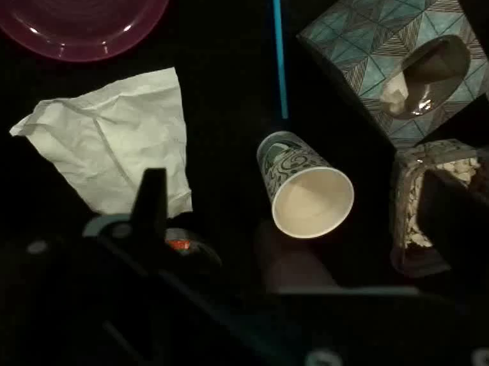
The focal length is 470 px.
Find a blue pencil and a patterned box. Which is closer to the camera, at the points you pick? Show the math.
Blue pencil: at (277, 2), depth: about 49.7 cm
Patterned box: at (388, 20), depth: about 41.4 cm
Compare the depths: 41.4 < 49.7
Closer to the camera: patterned box
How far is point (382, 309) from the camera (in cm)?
9.2
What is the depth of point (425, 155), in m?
0.596
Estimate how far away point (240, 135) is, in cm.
56.4
